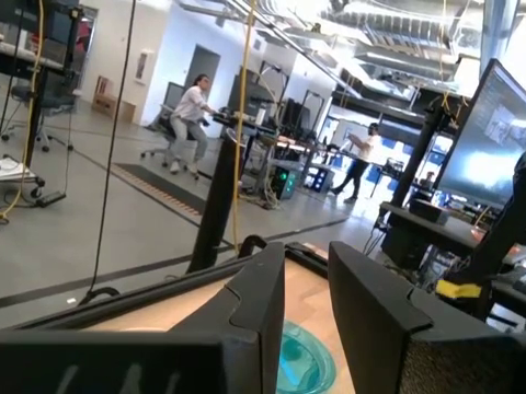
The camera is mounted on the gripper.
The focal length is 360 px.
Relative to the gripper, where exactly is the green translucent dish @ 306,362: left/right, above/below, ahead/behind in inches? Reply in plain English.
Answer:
1.5 inches to the right, 12.8 inches down and 11.4 inches forward from the fingertips.
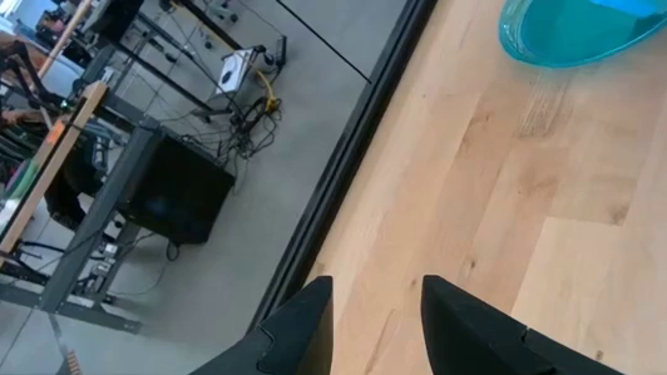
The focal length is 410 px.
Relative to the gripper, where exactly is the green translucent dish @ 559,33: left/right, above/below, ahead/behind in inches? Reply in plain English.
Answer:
7.0 inches to the right, 3.8 inches up and 11.3 inches forward from the fingertips.
